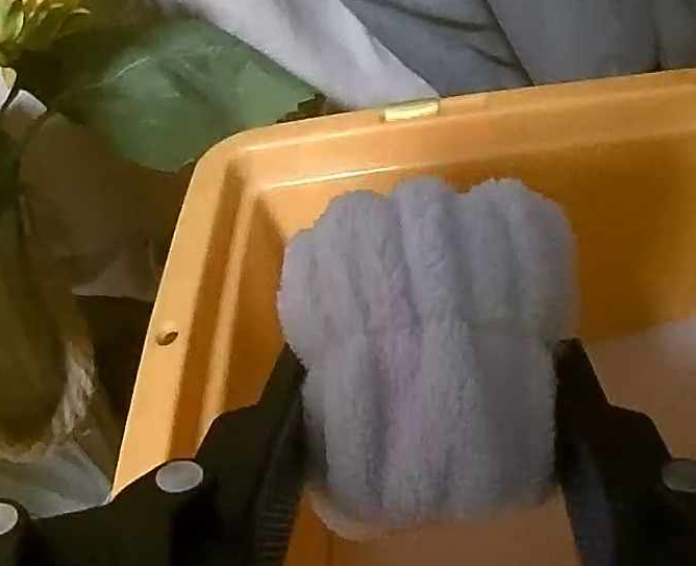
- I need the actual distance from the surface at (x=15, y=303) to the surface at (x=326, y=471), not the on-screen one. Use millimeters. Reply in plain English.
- Measured point to point, the surface at (x=15, y=303) and the surface at (x=326, y=471) are 157 mm apart.
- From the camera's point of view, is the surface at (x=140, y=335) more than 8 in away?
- yes
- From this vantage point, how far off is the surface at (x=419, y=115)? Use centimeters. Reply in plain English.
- The surface at (x=419, y=115) sits 22 cm from the camera.
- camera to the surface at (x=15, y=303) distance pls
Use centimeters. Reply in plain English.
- Looking through the camera, the surface at (x=15, y=303) is about 21 cm away.
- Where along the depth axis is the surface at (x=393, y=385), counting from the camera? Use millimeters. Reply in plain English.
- Along the camera's viewing axis, the surface at (x=393, y=385) is 105 mm out.
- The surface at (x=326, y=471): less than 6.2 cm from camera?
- no
